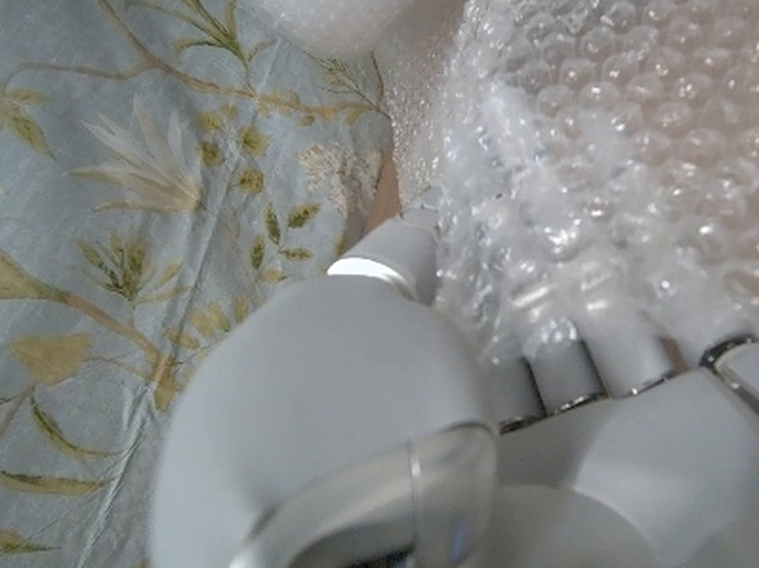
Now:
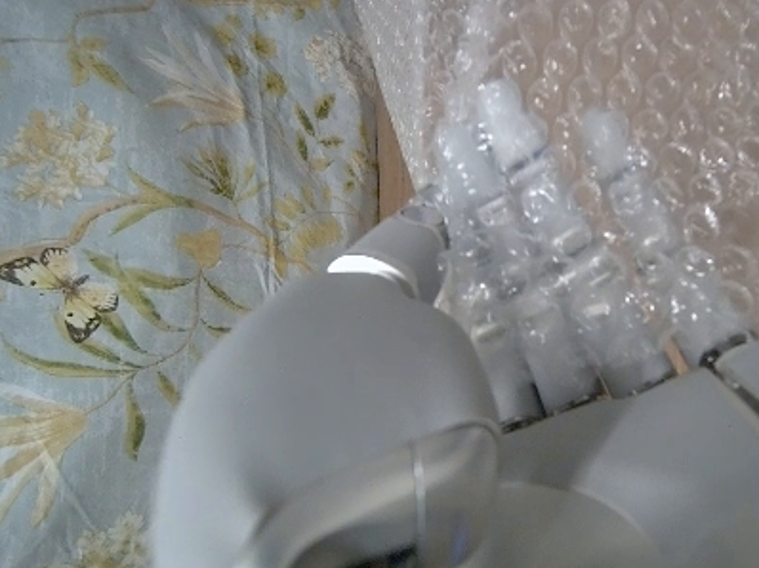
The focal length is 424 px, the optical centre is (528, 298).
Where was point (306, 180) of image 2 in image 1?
[245, 291]
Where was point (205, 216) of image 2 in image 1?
[77, 316]
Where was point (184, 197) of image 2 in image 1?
[57, 288]
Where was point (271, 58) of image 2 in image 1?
[258, 155]
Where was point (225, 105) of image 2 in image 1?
[175, 192]
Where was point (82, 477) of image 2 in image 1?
out of view
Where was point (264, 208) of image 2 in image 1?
[171, 317]
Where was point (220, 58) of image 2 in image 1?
[193, 143]
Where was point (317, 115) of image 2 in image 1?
[290, 223]
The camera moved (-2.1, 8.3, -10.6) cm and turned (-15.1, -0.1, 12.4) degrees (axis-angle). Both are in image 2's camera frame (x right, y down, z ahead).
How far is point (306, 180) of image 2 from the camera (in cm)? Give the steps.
Match in image 1: (245, 291)
Lens distortion: small, but non-square pixels can throw off triangulation
Depth ≈ 56.4 cm
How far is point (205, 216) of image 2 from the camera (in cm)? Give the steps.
Match in image 1: (77, 316)
Lens distortion: small
Without the rotation = (77, 316) rotated by (15.1, 0.1, -12.4) degrees = (84, 301)
Shift in x = 84 - 205 = -121 px
Pixels from centre = 84 - 528 = -444 px
Depth = (focal length · move right - pixels from centre · move ahead) / shift = (424 · (-2.1) - (-444) · (-10.6)) / (-121) = (-890.4 - 4706.4) / (-121) = -5596.8 / (-121) = 46.3 cm
